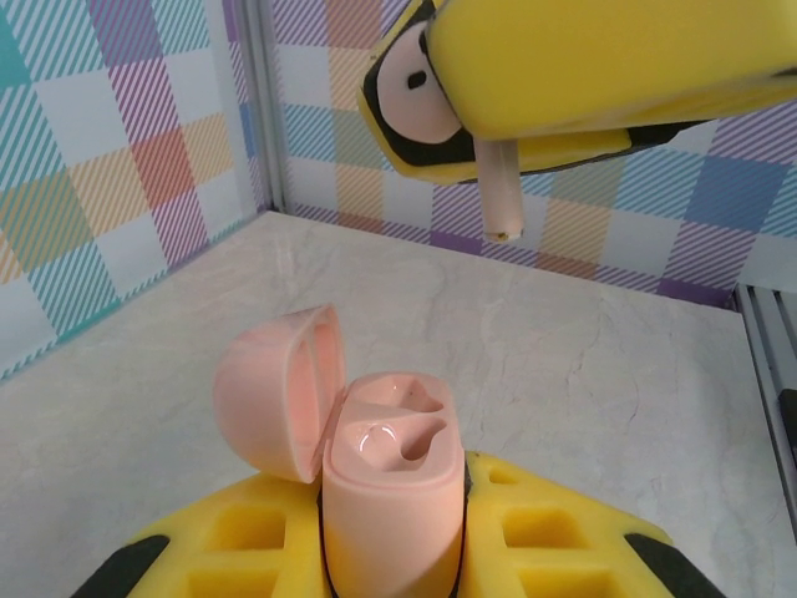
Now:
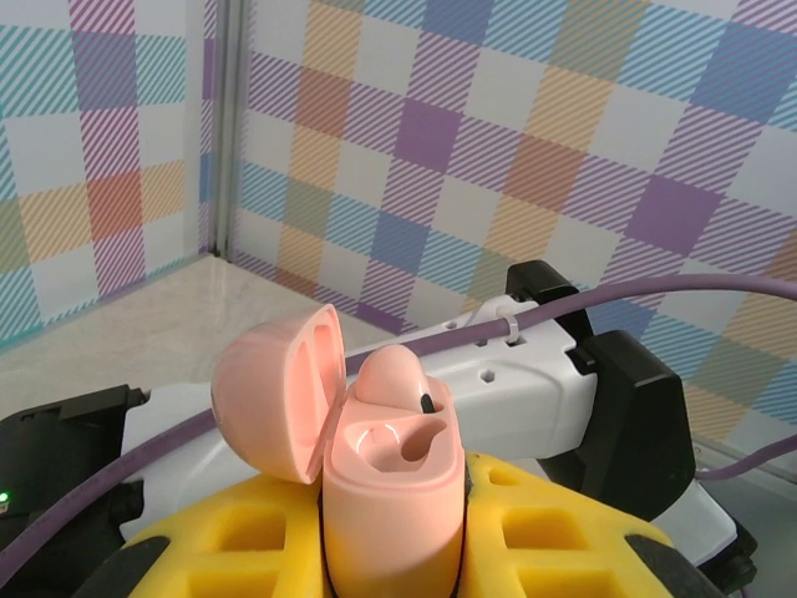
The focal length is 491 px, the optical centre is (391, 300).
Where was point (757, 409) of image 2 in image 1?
out of view
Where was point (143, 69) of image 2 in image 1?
[161, 12]
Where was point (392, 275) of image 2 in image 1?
[462, 193]
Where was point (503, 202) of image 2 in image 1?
hidden
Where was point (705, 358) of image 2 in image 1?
out of view
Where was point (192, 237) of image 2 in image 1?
[247, 196]
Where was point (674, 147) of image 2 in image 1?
out of view
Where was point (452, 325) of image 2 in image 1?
moved
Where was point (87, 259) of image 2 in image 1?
[148, 228]
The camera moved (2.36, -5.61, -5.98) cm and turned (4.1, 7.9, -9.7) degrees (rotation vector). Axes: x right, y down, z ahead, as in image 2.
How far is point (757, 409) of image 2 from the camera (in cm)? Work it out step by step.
In image 1: out of view, so can't triangulate
Estimated depth ≈ 69.3 cm
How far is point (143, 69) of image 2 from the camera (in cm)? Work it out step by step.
In image 1: (161, 12)
Lens distortion: small
With the camera's turn undone = (161, 12) rotated by (-4.1, -7.9, 9.7) degrees = (137, -1)
Shift in y = -1 − 69 = -70 px
Pixels from centre = -1 − 300 = -301 px
Depth = (focal length × move down − pixels from centre × move ahead) / shift = (491 × (-5.61) − (-301) × (-5.98)) / (-70) = (-2754.51 − 1799.98) / (-70) = -4554.49 / (-70) = 65.1 cm
